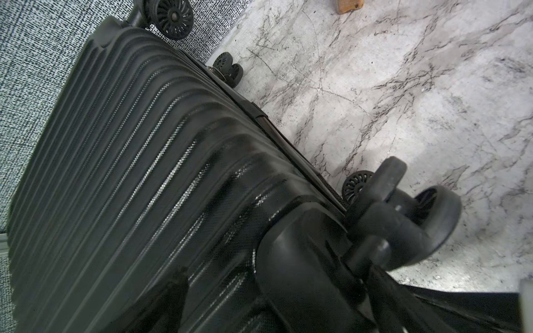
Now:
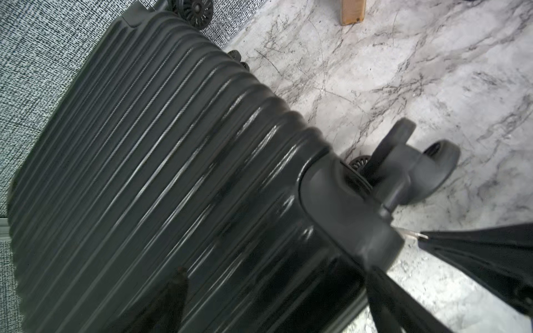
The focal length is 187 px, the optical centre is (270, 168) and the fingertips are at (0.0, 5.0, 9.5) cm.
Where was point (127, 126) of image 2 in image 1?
[99, 157]
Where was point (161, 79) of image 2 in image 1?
[126, 108]
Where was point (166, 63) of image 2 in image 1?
[130, 90]
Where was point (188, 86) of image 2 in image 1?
[149, 118]
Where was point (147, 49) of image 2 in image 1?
[114, 73]
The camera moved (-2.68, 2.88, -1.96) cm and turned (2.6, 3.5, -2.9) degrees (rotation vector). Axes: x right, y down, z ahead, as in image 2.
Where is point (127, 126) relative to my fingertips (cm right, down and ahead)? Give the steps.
Same point in image 1: (99, 157)
Lens distortion: small
With the camera's turn undone = (99, 157) rotated by (-2.6, -3.5, 2.9) degrees = (78, 156)
Shift in x = 78 - 127 = -49 px
Pixels from centre = 78 - 270 = -192 px
Depth = (focal length * move right - pixels from centre * move ahead) / shift = (187 * (-2.68) - (-192) * (-1.96)) / (-49) = (-501.16 - 376.32) / (-49) = -877.48 / (-49) = 17.9 cm
Right of the camera: about -13.8 cm
Down from the camera: about -3.8 cm
From the fingertips = (right, down, depth) - fingertips = (-13.8, -3.8, 17.9) - (0.0, 5.0, 9.5) = (-13.8, -8.8, 8.4) cm
If I closed now, would that point be between the fingertips? no
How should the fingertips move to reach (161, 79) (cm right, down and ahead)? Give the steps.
Same point in image 1: (126, 108)
Lens distortion: small
With the camera's turn undone = (126, 108) rotated by (-2.6, -3.5, 2.9) degrees = (112, 107)
Shift in x = 112 - 161 = -49 px
Pixels from centre = 112 - 270 = -158 px
Depth = (focal length * move right - pixels from centre * move ahead) / shift = (187 * (-2.68) - (-158) * (-1.96)) / (-49) = (-501.16 - 309.68) / (-49) = -810.84 / (-49) = 16.5 cm
Right of the camera: about -9.7 cm
Down from the camera: about -7.5 cm
From the fingertips = (right, down, depth) - fingertips = (-9.7, -7.5, 16.5) - (0.0, 5.0, 9.5) = (-9.7, -12.5, 7.0) cm
If I closed now, would that point be between the fingertips? no
